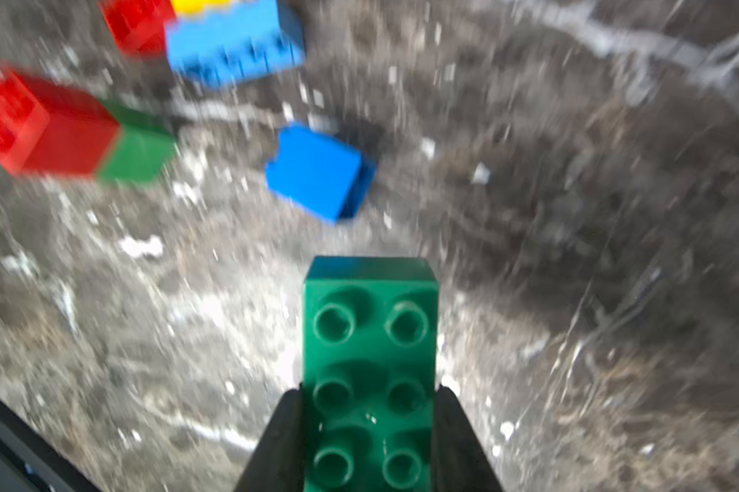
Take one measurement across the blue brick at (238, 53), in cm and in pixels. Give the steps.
True size ≈ 3.9 cm
Edge pixels: (221, 7), (249, 79)
Size in the image = √((249 - 221)² + (79 - 7)²) = 77 px
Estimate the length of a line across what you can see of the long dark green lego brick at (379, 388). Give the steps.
True size ≈ 3.0 cm
Edge pixels: (303, 388), (432, 389)
Size in the image = √((432 - 303)² + (389 - 388)²) = 129 px
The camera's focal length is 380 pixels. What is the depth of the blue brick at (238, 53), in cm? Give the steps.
Depth = focal length × true size / size in the image = 380 × 3.9 / 77 = 19.2 cm
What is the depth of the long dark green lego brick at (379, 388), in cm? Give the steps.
Depth = focal length × true size / size in the image = 380 × 3.0 / 129 = 8.8 cm
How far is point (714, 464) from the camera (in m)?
0.16
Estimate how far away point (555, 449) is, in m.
0.17
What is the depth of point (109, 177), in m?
0.20
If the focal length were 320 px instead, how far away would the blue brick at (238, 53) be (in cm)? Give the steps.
Depth = focal length × true size / size in the image = 320 × 3.9 / 77 = 16.2 cm
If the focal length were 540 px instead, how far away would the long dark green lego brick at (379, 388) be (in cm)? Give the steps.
Depth = focal length × true size / size in the image = 540 × 3.0 / 129 = 12.6 cm
